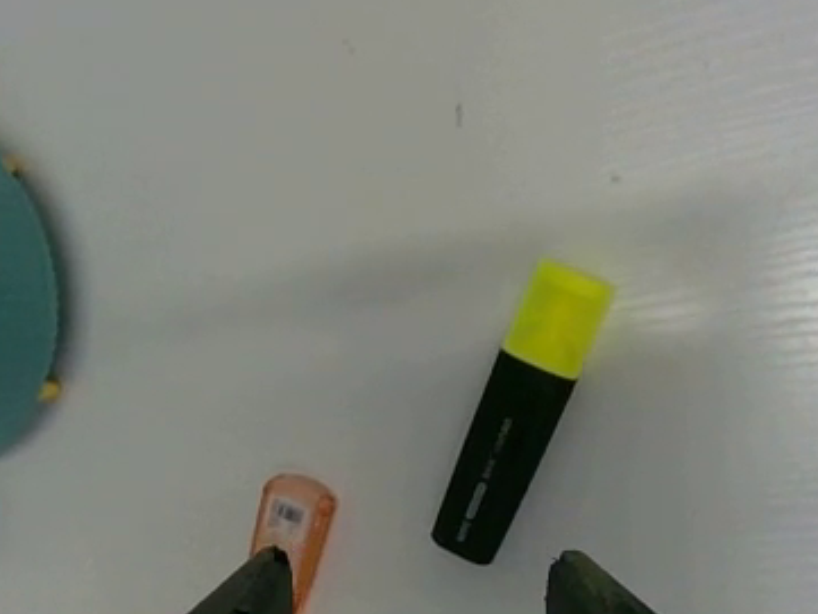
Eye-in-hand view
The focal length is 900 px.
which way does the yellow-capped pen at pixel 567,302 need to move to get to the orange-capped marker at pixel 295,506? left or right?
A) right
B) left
B) left
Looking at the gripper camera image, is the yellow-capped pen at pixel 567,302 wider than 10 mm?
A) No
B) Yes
B) Yes
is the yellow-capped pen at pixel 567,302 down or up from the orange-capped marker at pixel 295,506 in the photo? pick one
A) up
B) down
A) up
